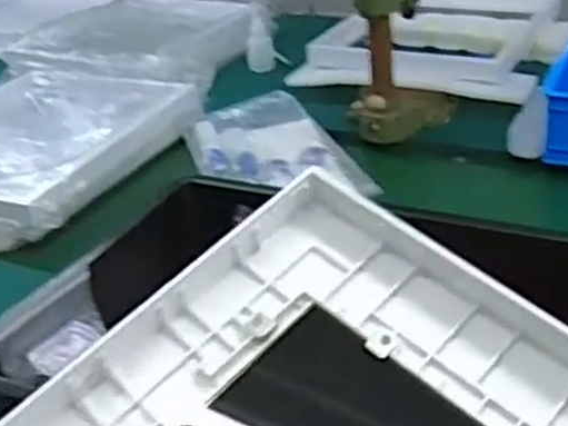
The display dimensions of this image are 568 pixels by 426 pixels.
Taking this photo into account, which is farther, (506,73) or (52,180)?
(506,73)

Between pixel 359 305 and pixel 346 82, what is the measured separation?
2.821ft

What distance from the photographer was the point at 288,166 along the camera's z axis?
37.79 inches

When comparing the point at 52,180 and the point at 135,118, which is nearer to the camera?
the point at 52,180

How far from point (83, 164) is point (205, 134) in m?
0.171

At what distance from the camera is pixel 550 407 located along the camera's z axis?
0.301m

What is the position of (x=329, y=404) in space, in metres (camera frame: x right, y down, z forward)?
(0.053, 0.218, 0.972)

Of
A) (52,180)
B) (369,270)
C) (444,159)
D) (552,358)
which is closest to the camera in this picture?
(552,358)

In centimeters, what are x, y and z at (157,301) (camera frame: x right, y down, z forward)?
(-4.9, 3.4, 33.4)

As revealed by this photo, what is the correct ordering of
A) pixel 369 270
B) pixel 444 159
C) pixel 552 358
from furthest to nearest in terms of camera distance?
pixel 444 159 → pixel 369 270 → pixel 552 358

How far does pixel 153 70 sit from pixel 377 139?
33.0cm

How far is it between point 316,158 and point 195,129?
0.172 m

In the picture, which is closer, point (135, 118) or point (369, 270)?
point (369, 270)

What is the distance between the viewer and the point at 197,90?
108.8 cm

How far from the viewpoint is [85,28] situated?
1320 mm

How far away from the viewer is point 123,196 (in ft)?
3.249

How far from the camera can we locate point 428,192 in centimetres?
99.9

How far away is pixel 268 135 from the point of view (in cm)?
102.7

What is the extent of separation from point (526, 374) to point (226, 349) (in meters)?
0.115

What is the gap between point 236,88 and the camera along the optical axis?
1.389m

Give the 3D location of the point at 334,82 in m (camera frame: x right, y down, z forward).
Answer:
(0.071, -0.184, 1.173)

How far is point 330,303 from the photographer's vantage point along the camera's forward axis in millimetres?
340

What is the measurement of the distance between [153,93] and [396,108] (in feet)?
1.043
